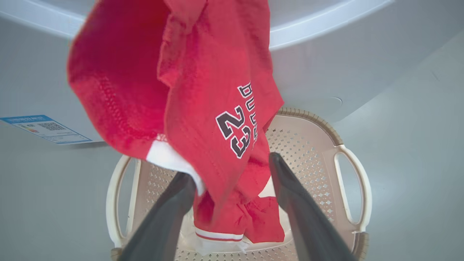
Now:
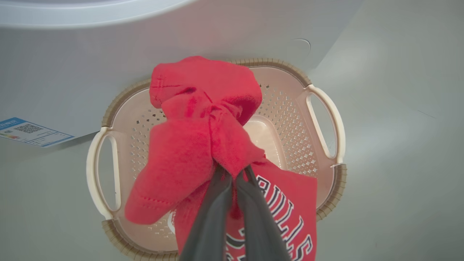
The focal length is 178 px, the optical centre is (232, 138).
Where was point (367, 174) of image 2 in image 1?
[381, 242]
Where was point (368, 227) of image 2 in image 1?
out of view
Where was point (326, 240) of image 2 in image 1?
out of view
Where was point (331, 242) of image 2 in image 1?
out of view
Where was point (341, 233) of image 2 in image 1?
out of view
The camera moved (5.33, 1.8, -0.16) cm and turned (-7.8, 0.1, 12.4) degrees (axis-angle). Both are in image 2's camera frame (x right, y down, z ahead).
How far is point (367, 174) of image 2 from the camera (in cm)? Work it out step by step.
In image 1: (381, 242)
Lens distortion: too large to triangulate
Depth ≈ 39.0 cm
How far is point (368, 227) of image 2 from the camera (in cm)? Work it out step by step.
In image 1: out of view, so can't triangulate
Depth ≈ 36.2 cm
